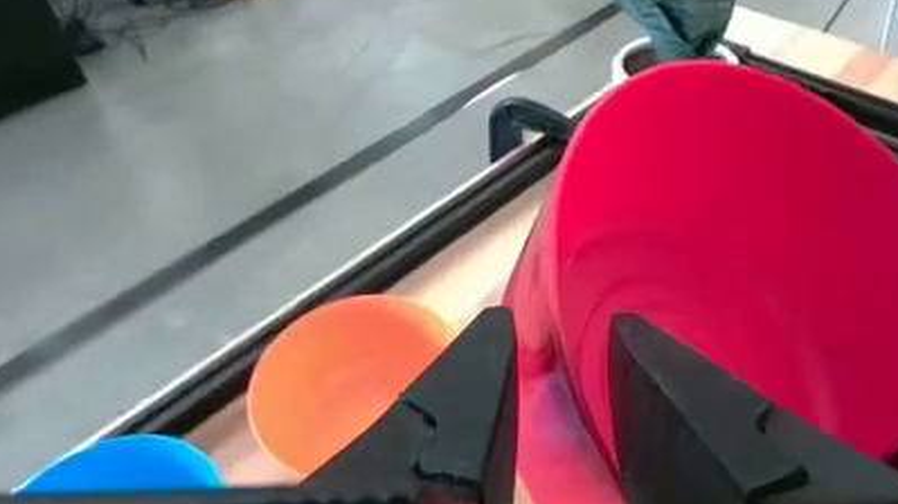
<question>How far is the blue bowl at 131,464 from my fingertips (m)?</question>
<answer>0.342 meters</answer>
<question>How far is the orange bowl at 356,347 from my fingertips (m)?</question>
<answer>0.349 meters</answer>
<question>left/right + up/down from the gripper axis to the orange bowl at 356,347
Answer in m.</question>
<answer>left 0.098 meters, then down 0.169 meters</answer>
